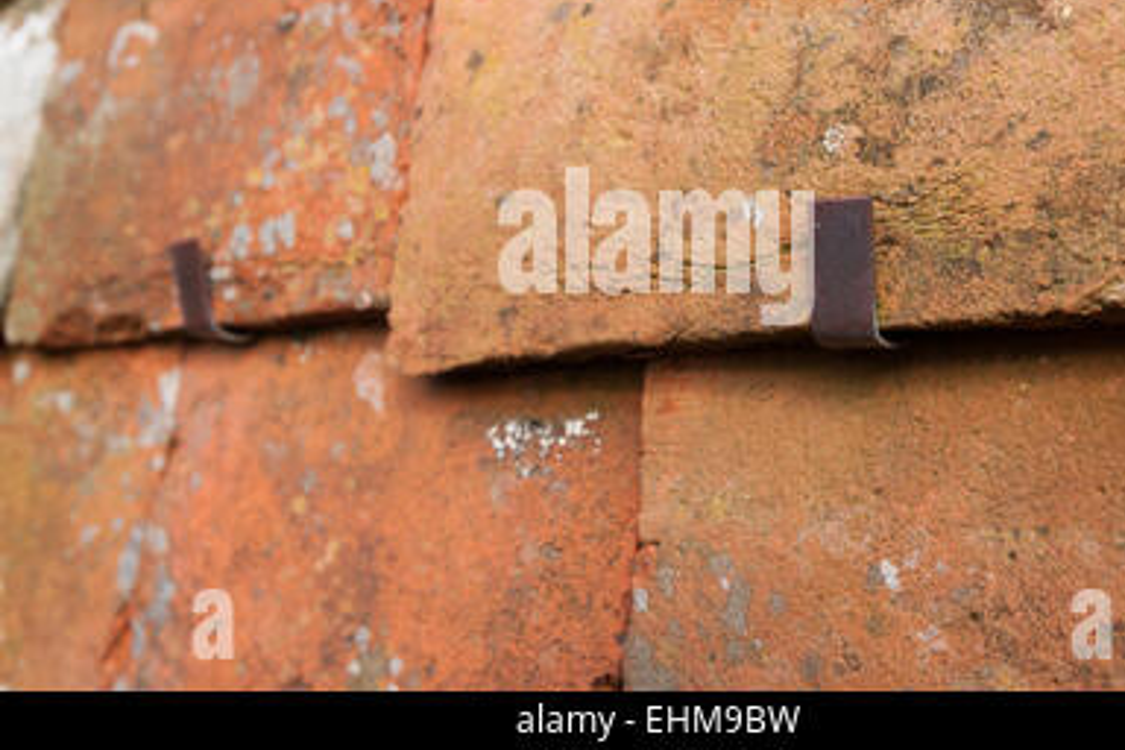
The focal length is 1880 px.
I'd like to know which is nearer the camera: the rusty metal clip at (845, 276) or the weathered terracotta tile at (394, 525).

The rusty metal clip.

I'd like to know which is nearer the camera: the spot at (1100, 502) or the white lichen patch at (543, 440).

The spot at (1100, 502).

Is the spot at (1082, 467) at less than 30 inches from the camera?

Yes.

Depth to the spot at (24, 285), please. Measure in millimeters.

574 millimeters.

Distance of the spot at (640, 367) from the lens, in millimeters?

452 millimeters.

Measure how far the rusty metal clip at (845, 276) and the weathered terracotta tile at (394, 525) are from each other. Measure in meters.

0.145 meters.

